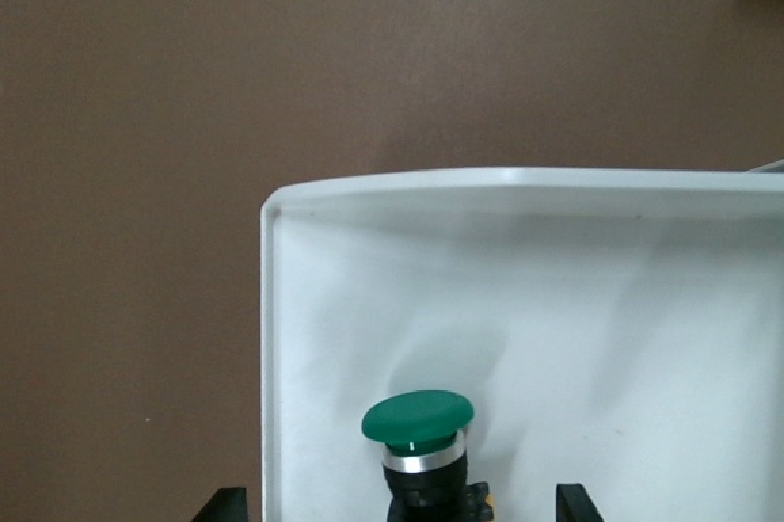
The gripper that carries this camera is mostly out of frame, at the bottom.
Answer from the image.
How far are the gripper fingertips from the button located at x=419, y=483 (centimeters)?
0.8 centimeters

